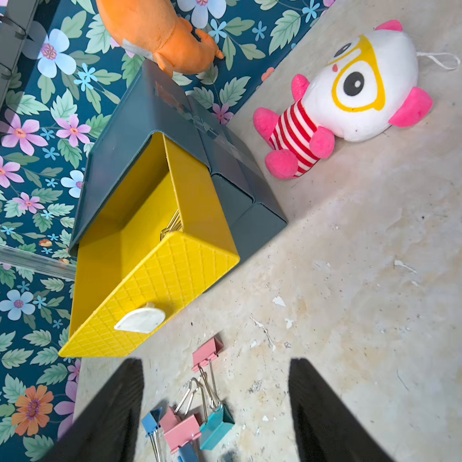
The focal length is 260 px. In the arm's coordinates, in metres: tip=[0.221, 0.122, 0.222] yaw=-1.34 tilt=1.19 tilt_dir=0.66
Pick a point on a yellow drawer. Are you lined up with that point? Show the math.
Yellow drawer: pixel (136, 268)
Going straight down, the gripper lands at: (397, 384)
Offset right in the image ~ -0.078 m
Offset up in the image ~ 0.061 m
Image right, in the arm's axes = (cos(yaw), sin(yaw)) = (cos(-1.34), sin(-1.34)) = (0.229, -0.973)
Image up, in the arm's axes = (-sin(yaw), cos(yaw)) = (0.973, 0.229)
Move = offset right * image right + offset up * image up = -0.078 * (0.229, -0.973) + 0.061 * (0.973, 0.229) = (0.041, 0.090) m
New position = tip + move = (0.221, 0.122) + (0.041, 0.090) = (0.262, 0.212) m
Distance to move = sqrt(0.041**2 + 0.090**2) = 0.099 m
Lined up (within 0.02 m)? 0.099 >= 0.02, so no
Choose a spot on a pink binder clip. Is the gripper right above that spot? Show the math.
Pink binder clip: pixel (205, 353)
Going straight down, the gripper lands at: (397, 384)
Offset right in the image ~ -0.222 m
Offset up in the image ~ 0.038 m
Image right, in the arm's axes = (cos(yaw), sin(yaw)) = (cos(-1.34), sin(-1.34)) = (0.229, -0.973)
Image up, in the arm's axes = (-sin(yaw), cos(yaw)) = (0.973, 0.229)
Move = offset right * image right + offset up * image up = -0.222 * (0.229, -0.973) + 0.038 * (0.973, 0.229) = (-0.014, 0.225) m
New position = tip + move = (0.221, 0.122) + (-0.014, 0.225) = (0.207, 0.347) m
Distance to move = sqrt((-0.014)**2 + 0.225**2) = 0.225 m
Lined up (within 0.02 m)? 0.225 >= 0.02, so no
